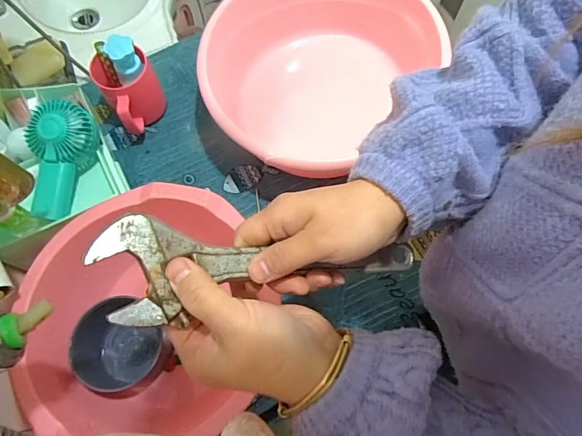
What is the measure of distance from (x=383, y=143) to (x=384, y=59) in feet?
1.527

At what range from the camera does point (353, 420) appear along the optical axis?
0.714 ft

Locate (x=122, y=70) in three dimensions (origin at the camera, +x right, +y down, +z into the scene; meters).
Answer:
(-0.234, -0.205, 0.556)

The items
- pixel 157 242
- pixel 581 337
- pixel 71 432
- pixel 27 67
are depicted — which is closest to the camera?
pixel 581 337

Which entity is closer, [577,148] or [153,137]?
[577,148]

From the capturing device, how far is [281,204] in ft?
0.866

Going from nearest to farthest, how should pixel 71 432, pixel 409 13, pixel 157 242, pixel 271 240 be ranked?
1. pixel 157 242
2. pixel 271 240
3. pixel 71 432
4. pixel 409 13

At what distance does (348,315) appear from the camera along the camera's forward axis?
0.532 meters

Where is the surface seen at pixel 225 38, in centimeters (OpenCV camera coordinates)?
(-9.7, -26.6, 59.4)

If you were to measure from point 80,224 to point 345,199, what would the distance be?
0.353m

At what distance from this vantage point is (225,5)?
571mm

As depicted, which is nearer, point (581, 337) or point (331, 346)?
point (581, 337)

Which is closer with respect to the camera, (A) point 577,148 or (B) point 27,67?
(A) point 577,148

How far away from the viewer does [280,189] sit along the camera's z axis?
2.000 ft

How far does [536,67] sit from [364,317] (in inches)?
14.25

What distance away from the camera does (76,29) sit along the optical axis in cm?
92.4

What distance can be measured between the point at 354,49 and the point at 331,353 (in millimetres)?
569

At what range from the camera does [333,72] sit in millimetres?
665

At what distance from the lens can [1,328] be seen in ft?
0.892

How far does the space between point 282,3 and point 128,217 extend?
1.680ft

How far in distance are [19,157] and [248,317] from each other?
43.6 cm

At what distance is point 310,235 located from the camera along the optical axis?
25.3 cm

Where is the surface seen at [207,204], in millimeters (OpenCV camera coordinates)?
(-100, -17, 478)
